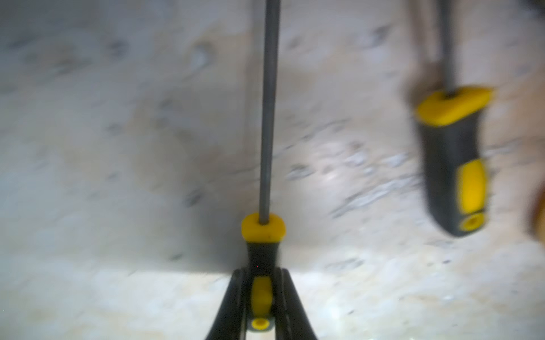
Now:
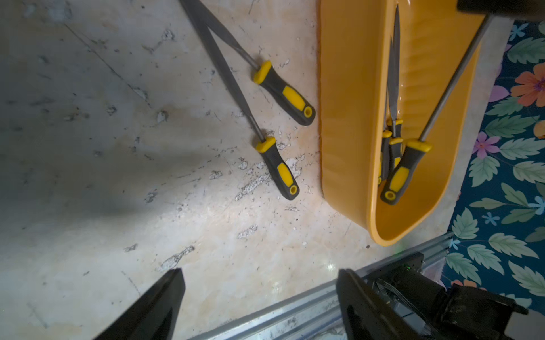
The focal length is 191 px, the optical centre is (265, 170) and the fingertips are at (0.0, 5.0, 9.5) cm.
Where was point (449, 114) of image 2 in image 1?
out of view
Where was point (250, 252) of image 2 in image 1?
[343, 291]
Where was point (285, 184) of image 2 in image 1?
[460, 209]
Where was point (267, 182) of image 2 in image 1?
[403, 192]
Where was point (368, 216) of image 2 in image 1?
out of view
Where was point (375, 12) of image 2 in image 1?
out of view
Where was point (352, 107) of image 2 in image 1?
out of view
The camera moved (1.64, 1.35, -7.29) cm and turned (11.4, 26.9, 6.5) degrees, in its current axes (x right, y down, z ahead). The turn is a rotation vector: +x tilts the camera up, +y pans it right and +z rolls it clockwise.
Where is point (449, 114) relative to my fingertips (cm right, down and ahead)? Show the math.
In image 1: out of view, so can't triangulate
Estimated depth ≈ 21.2 cm
Right of the camera ≈ 20.6 cm
Down from the camera ≈ -5.9 cm
Offset = (right, down, depth) − fingertips = (20.6, -5.9, 21.2) − (0.0, 5.0, 9.5) = (20.6, -10.9, 11.7) cm
If I closed now, would that point be between the fingertips? no
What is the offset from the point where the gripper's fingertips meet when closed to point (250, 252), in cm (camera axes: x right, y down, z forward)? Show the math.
In image 1: (343, 291)
Lens distortion: small
With the camera's turn undone = (343, 291) rotated by (-11.4, -26.9, -6.5) degrees = (269, 331)
Shift in y = 331 − 252 = 79 px
Pixels from centre = 331 − 170 = 161 px
Depth = (focal length × move down − pixels from centre × move ahead) / shift = (191 × 1.35 − 161 × (-7.29)) / 79 = (257.85 − (-1173.69)) / 79 = 1431.54 / 79 = 18.1 cm
Right of the camera ≈ -1.4 cm
Down from the camera ≈ 7.3 cm
Offset = (right, down, depth) − fingertips = (-1.4, 7.3, 18.1) − (0.0, 5.0, 9.5) = (-1.4, 2.3, 8.6) cm
If I closed now, would that point be between the fingertips? no
